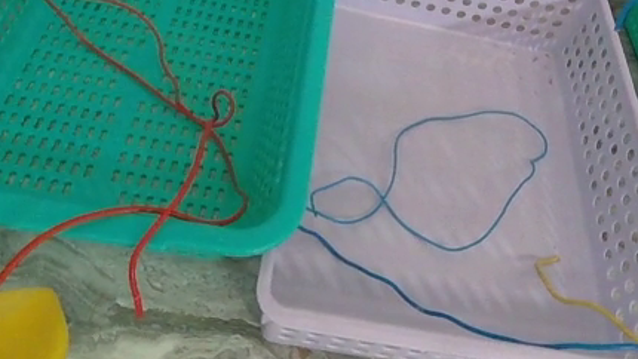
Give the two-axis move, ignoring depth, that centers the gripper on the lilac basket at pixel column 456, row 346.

53 mm right, 167 mm down

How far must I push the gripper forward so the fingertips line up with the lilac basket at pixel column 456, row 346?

144 mm

